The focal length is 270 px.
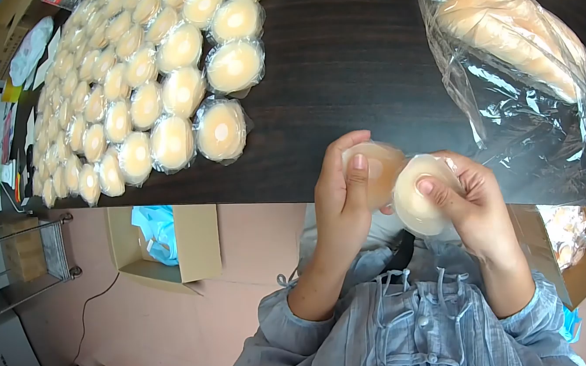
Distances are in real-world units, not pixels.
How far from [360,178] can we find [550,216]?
808 mm

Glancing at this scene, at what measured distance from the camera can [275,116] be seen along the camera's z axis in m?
0.32

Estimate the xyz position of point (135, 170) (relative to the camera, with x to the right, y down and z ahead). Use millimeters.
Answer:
(-237, -25, 353)

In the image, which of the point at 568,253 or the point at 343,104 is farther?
the point at 568,253

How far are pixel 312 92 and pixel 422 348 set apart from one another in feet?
1.00

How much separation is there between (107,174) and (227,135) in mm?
250

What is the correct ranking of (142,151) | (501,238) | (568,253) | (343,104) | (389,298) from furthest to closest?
(568,253), (142,151), (343,104), (389,298), (501,238)

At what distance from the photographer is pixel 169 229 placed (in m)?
1.21

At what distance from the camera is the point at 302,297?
0.27 m

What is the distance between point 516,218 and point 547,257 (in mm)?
169

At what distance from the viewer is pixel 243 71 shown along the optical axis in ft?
0.99

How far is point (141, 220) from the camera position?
1245mm

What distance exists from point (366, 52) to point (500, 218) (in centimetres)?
23.4

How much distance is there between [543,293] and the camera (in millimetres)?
182

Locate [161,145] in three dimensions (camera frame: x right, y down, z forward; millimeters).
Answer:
(-174, -53, 324)

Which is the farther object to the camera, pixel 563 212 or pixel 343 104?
pixel 563 212

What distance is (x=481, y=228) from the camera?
173mm

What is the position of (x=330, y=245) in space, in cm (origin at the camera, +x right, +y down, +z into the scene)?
(3.4, 5.6, 23.7)

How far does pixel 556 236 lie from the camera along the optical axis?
0.56 metres

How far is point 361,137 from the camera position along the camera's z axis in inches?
9.60

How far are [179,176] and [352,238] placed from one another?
0.25 m

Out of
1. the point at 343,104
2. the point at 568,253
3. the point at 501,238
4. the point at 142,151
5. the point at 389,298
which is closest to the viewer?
the point at 501,238
